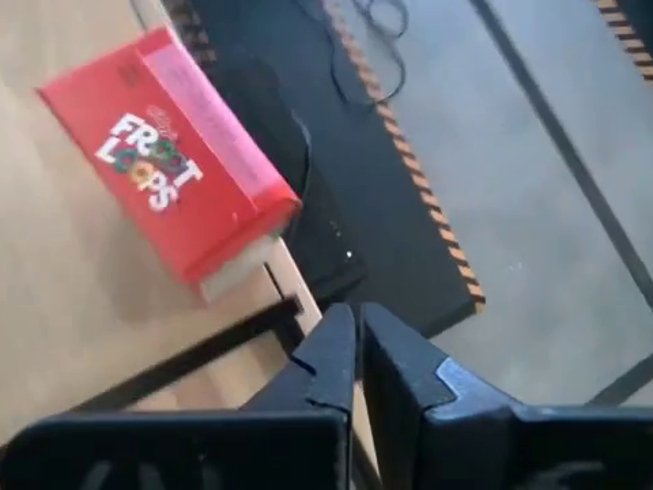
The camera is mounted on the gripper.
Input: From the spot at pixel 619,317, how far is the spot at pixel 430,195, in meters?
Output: about 0.762 meters
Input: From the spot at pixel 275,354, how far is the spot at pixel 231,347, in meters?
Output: about 0.024 meters
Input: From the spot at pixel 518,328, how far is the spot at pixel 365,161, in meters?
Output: about 0.707 meters
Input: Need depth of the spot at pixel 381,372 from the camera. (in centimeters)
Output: about 8.1 centimeters
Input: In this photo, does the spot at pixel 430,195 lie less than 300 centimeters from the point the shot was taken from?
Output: yes
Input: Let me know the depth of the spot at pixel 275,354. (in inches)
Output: about 9.7 inches
